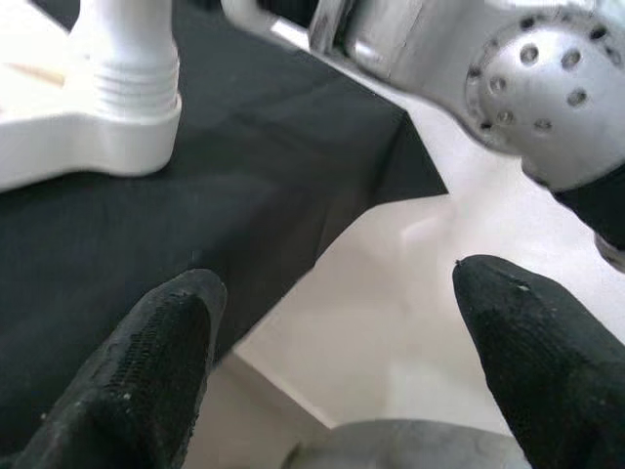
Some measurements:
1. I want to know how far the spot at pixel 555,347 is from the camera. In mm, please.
65 millimeters
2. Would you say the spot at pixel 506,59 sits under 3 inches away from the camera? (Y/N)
N
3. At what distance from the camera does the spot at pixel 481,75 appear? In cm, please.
14.1 centimeters
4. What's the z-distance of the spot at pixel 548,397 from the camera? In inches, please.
2.6 inches
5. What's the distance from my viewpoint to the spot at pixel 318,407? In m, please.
0.838 meters
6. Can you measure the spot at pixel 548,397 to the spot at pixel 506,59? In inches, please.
4.5 inches
